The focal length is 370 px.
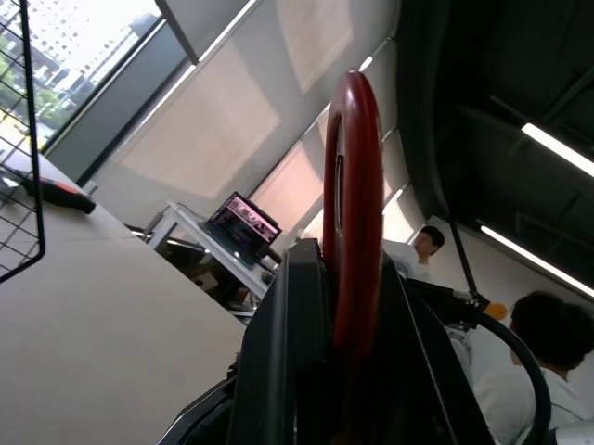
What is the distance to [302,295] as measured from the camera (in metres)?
0.070

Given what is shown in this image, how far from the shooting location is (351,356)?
6.1cm

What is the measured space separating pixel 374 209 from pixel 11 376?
0.272 meters

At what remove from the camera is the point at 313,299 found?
0.226 feet

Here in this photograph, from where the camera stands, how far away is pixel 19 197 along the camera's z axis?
17.69 inches

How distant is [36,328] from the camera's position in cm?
27.7

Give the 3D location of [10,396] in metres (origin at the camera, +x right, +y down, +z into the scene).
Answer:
(-0.171, 0.102, 0.215)

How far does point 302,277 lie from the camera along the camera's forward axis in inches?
2.88

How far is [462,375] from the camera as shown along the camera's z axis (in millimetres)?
61

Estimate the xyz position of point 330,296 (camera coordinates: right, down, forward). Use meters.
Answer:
(0.006, 0.014, 0.071)

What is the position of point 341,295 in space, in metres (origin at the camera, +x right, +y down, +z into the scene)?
(0.007, 0.012, 0.061)

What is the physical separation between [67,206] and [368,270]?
24.82 inches

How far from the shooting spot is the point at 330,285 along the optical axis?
0.075m

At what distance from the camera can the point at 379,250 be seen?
0.194 feet
